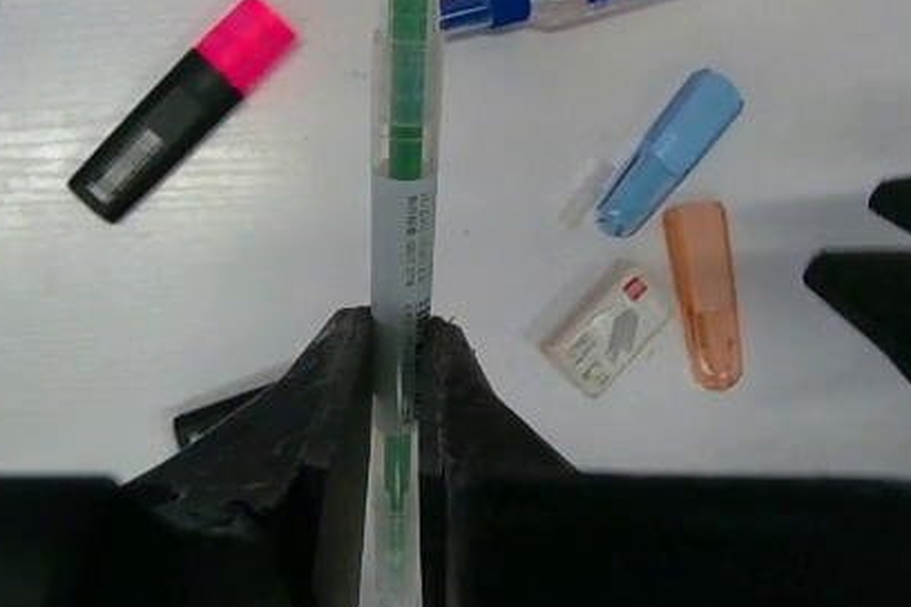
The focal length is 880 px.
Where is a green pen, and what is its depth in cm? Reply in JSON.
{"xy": [409, 74], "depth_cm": 12.3}
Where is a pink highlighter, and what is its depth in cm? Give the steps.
Location: (184, 108)
Endpoints: (87, 204), (278, 13)
Size in pixels = √((278 - 87)² + (204 - 13)²) = 270 px
Actual size ≈ 10.4 cm
Depth = focal length × actual size / size in pixels = 880 × 10.4 / 270 = 33.9 cm
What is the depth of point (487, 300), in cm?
37.7
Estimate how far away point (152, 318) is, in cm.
35.1
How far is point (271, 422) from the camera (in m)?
0.10
